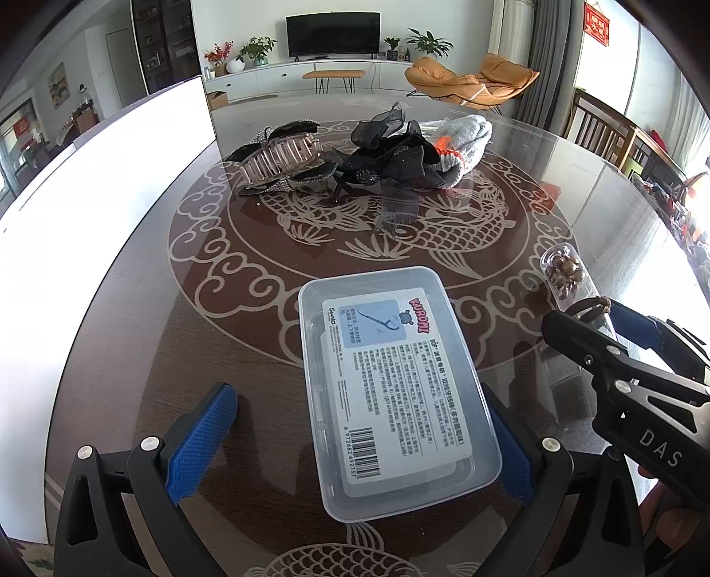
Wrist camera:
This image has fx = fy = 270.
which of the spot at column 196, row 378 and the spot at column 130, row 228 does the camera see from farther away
I think the spot at column 130, row 228.
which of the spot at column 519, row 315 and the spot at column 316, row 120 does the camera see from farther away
I think the spot at column 316, row 120.
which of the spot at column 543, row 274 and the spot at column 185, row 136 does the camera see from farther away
I think the spot at column 185, row 136.
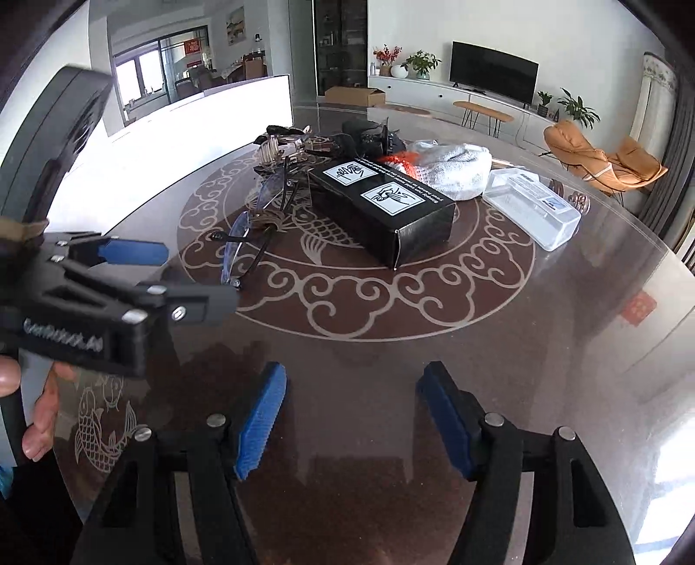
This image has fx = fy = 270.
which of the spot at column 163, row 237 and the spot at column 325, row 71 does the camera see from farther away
I think the spot at column 325, row 71.
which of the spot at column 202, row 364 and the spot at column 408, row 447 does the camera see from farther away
I think the spot at column 202, row 364.
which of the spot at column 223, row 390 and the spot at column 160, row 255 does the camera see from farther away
I think the spot at column 160, row 255.
